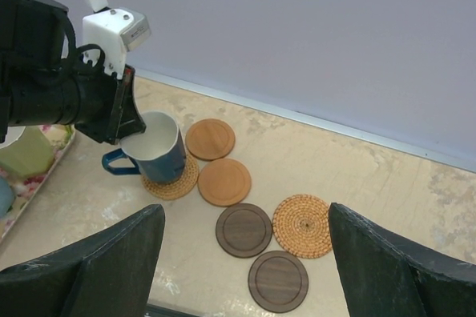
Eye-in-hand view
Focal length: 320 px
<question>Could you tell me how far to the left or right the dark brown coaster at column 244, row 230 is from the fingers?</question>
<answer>Left by 6 mm</answer>
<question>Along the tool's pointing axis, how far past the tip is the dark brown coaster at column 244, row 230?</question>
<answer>About 170 mm</answer>
